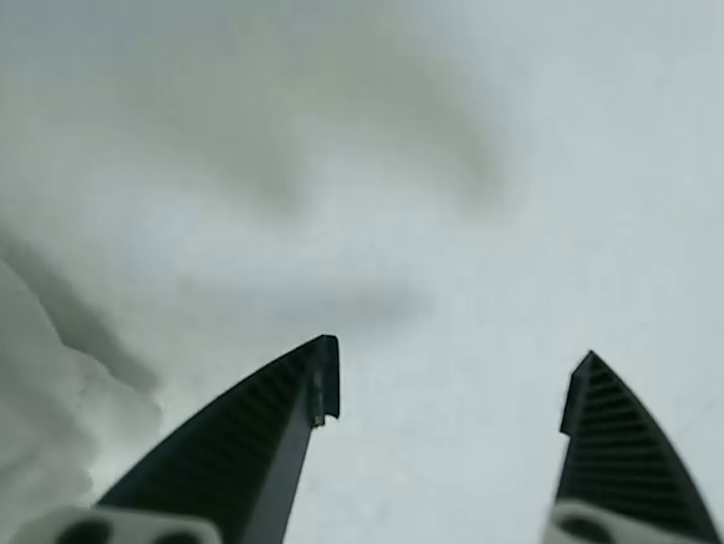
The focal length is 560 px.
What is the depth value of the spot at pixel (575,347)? approximately 167 millimetres
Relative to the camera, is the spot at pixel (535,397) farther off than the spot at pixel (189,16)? yep
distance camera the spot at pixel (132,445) approximately 165 millimetres
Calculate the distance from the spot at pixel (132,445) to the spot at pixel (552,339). approximately 126 millimetres
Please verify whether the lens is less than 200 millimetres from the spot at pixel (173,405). yep
